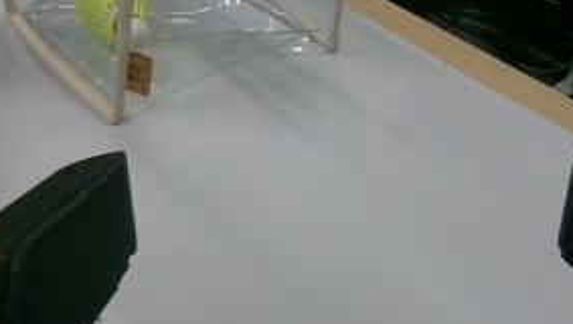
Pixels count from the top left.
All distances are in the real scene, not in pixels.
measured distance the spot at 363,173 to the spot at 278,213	8 cm.
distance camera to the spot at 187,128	35 cm.
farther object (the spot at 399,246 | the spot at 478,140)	The spot at 478,140.
